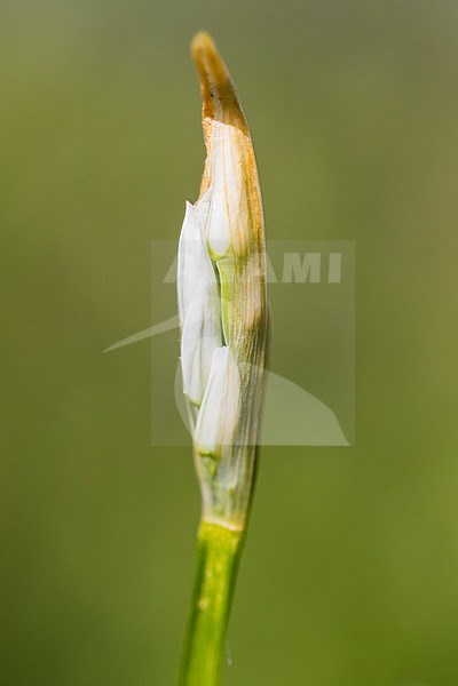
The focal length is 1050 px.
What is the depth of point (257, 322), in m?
0.07
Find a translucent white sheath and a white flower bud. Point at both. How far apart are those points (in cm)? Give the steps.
Translucent white sheath: pixel (222, 302), depth ≈ 7.3 cm
White flower bud: pixel (196, 308), depth ≈ 7.4 cm
Gap in the image plane ≈ 0.2 cm
Depth gap = 7.4 − 7.3 = 0.1 cm
Straight-line distance = √(gap in the image plane² + depth gap²) = √(0.2² + 0.1²) = 0.2 cm
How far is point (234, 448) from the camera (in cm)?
7.6
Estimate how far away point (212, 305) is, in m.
0.07
